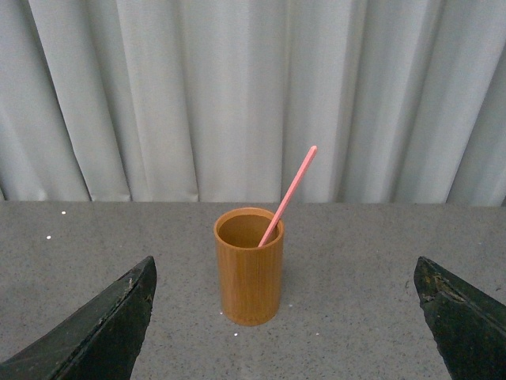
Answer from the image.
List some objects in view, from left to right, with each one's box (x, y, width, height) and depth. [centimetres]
gray curtain: [0, 0, 506, 206], 55.7 cm
brown cup: [214, 207, 71, 119], 35.4 cm
pink straw: [259, 146, 58, 101], 35.7 cm

